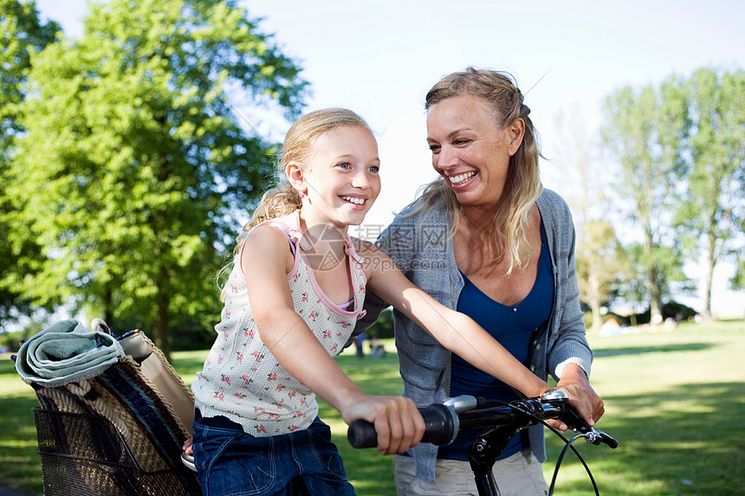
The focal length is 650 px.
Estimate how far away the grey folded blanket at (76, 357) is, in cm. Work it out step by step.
Edge pixels: (15, 368), (115, 338)
Physical size ≈ 33.2 cm
Size in the image = √((115 − 15)² + (368 − 338)²) = 104 px
Distance = focal length × physical size / size in the image = 650 × 33.2 / 104 = 207.5 cm
